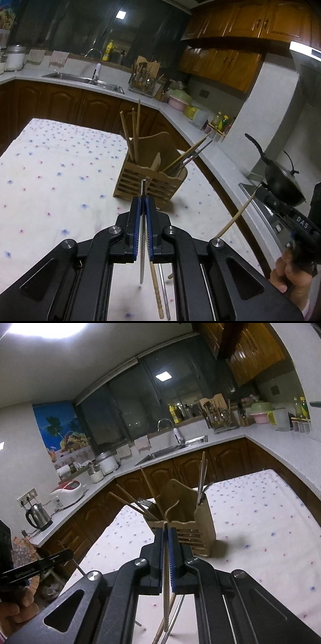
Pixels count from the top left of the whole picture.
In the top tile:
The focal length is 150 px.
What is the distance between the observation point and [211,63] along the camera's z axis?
1180 millimetres

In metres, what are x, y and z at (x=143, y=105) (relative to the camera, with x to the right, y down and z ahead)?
(-0.147, -0.505, 1.317)

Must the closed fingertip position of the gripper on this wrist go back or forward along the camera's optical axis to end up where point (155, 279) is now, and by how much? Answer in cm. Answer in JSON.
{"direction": "forward", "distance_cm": 10.1}

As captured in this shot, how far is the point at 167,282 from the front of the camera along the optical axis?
0.770ft

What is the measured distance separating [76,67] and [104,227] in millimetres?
1762

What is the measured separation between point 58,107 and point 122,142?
36.08 inches

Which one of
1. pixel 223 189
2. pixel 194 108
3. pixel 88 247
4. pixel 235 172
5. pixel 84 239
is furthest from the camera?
pixel 194 108

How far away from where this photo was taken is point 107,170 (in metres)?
0.438

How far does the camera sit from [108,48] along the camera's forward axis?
127.6 centimetres

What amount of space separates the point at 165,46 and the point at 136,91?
0.792m

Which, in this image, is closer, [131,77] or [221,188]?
[221,188]

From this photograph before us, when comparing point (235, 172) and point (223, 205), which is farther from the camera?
point (235, 172)

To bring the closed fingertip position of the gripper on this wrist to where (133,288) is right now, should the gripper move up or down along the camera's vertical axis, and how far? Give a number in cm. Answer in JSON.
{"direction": "down", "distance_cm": 19.6}

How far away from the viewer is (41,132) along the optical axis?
41.5cm

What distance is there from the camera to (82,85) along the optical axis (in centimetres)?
102.4

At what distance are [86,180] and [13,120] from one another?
1.365 meters

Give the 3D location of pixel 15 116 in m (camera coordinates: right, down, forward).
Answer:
(-1.331, -0.427, 0.886)

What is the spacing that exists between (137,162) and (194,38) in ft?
5.603

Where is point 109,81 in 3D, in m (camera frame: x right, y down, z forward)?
(-0.569, -0.916, 1.520)

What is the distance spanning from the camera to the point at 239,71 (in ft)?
2.990

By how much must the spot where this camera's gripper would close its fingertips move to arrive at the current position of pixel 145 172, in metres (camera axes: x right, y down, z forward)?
(-0.017, -0.009, 0.206)

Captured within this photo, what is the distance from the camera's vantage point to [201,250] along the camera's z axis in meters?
0.066

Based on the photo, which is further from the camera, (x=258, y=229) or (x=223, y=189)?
(x=223, y=189)

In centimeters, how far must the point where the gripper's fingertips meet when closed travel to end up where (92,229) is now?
20.9

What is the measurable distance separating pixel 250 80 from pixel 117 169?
1033 millimetres

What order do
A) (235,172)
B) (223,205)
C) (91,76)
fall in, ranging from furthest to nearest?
(91,76) → (235,172) → (223,205)

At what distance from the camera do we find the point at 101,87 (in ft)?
3.761
